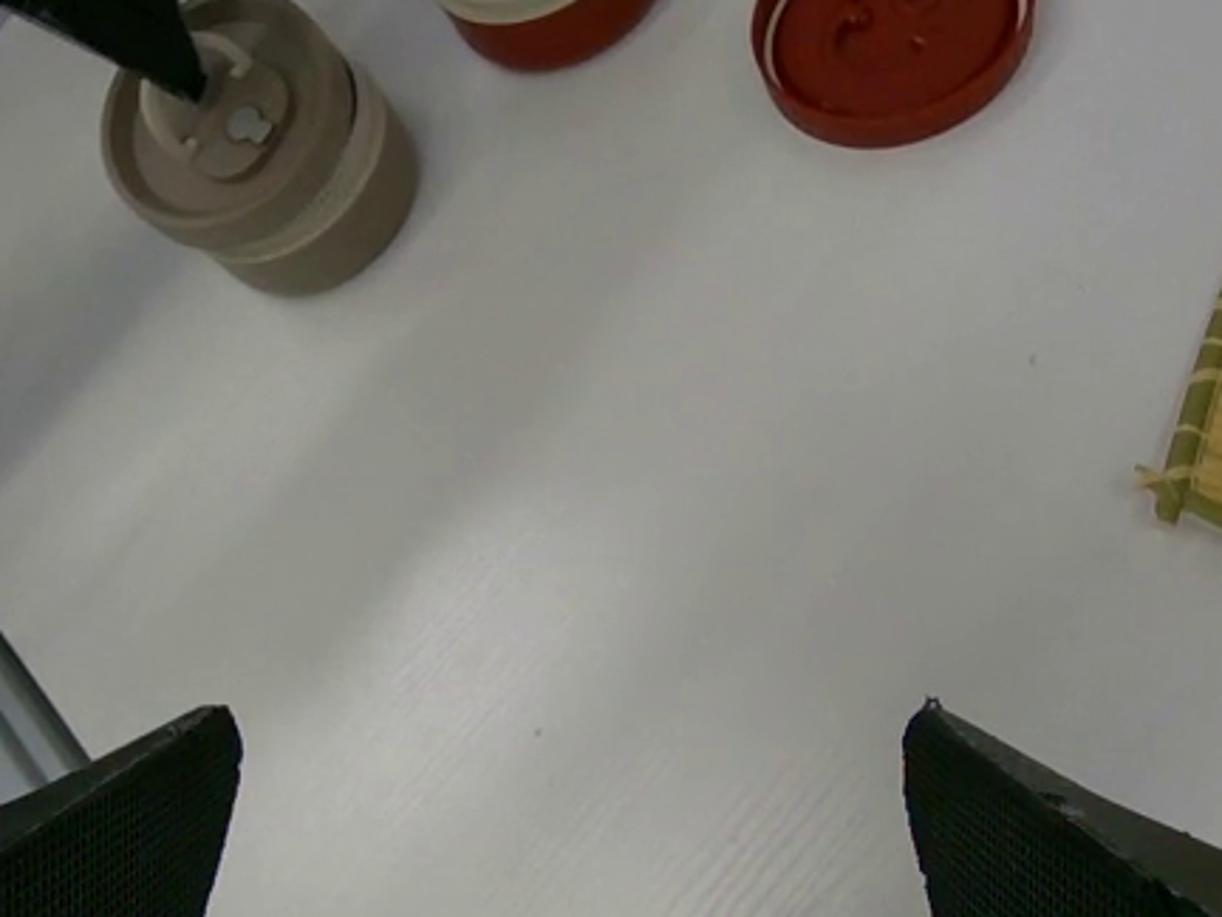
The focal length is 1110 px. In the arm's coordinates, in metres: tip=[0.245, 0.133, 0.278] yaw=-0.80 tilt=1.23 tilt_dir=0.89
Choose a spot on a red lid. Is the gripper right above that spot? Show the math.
Red lid: pixel (895, 12)
Where the gripper would land: (809, 871)
Gap right in the picture ~ 0.061 m
Gap up in the picture ~ 0.356 m
Picture right, in the arm's axes = (cos(yaw), sin(yaw)) = (cos(-0.80), sin(-0.80)) = (0.697, -0.717)
Picture up, in the arm's axes = (-sin(yaw), cos(yaw)) = (0.717, 0.697)
Move = gap right * picture right + gap up * picture up = 0.061 * (0.697, -0.717) + 0.356 * (0.717, 0.697) = (0.298, 0.204) m
Target = tip + move = (0.245, 0.133) + (0.298, 0.204) = (0.543, 0.337) m
Length of the move = sqrt(0.298**2 + 0.204**2) = 0.361 m
Lined up (within 0.02 m)? 0.361 >= 0.02, so no
